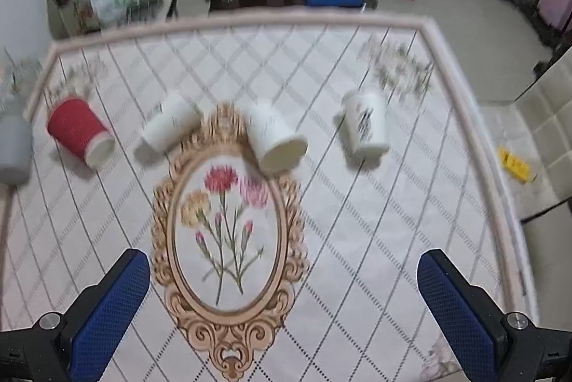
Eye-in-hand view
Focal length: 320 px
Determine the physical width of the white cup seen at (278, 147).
6.2 cm
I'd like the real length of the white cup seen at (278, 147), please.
10.7 cm
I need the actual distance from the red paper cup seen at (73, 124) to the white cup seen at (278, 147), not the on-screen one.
32.2 cm
